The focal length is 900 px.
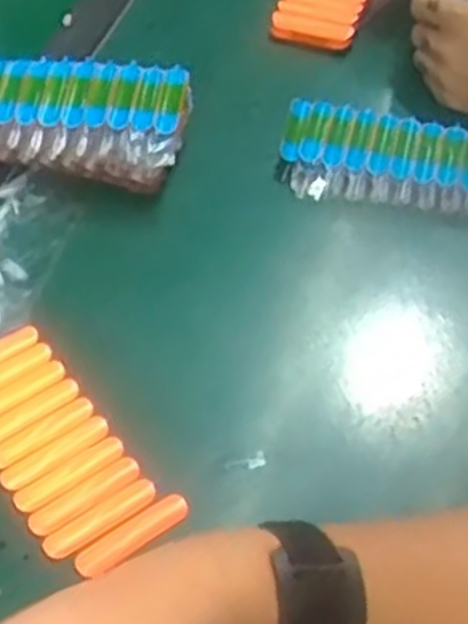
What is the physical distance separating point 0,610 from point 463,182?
0.391 metres

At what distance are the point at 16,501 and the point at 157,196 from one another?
23.2 cm

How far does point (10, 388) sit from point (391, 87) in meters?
0.357

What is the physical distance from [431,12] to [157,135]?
22.3 cm

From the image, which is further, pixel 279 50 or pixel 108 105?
pixel 279 50

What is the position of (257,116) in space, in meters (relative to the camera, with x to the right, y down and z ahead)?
(0.016, -0.138, 0.636)

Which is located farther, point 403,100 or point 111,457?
point 403,100

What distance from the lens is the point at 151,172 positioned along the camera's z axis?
586mm

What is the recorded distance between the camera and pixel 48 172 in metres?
0.587

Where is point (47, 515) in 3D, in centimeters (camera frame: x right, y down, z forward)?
(-9.6, 10.5, 45.7)

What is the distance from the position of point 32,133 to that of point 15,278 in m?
0.099

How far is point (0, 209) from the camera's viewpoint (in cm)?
58.9

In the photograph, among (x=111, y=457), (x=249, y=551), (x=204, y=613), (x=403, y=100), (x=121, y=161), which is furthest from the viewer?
(x=403, y=100)

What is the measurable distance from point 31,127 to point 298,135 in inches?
7.20

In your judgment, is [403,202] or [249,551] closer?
[249,551]

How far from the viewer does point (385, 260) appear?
0.583 meters

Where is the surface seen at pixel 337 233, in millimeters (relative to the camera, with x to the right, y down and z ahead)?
(69, -52, 600)

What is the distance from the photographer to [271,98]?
0.642 meters

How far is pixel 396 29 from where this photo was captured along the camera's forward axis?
0.671 metres

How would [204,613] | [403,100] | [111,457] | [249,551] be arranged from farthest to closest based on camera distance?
[403,100] → [111,457] → [249,551] → [204,613]

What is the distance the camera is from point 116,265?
62.3 centimetres

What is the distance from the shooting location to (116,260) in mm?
621

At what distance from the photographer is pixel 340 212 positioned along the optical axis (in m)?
0.604
